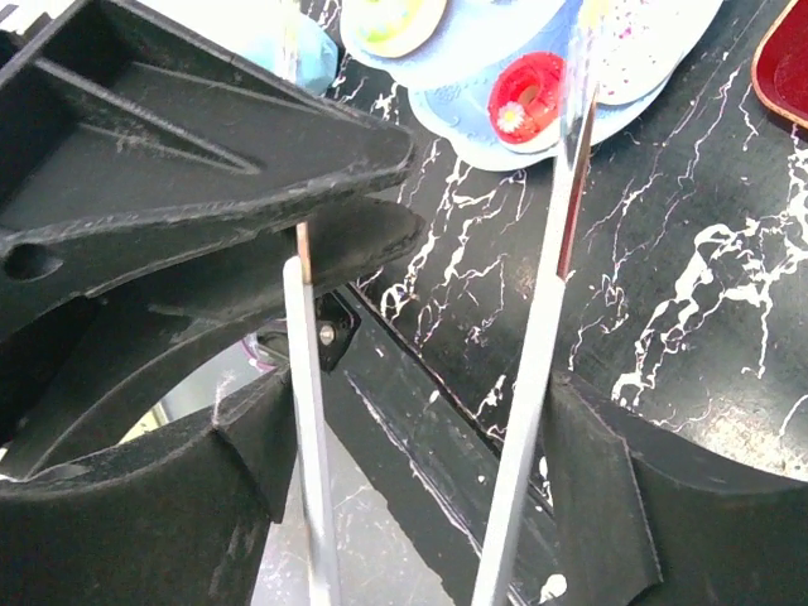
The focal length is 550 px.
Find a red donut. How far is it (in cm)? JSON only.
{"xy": [527, 97], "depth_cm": 36.6}
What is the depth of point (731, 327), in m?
0.316
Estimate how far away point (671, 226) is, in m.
0.341
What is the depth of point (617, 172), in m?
0.364
